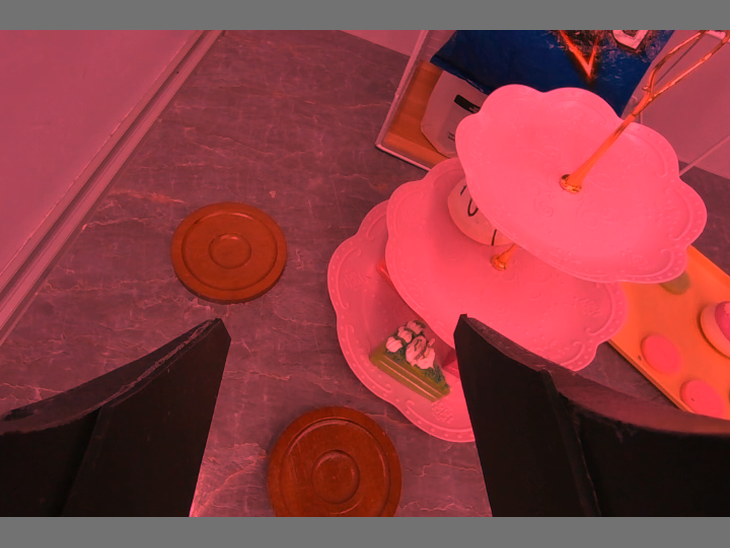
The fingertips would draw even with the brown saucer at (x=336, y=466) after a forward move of 1 inch.
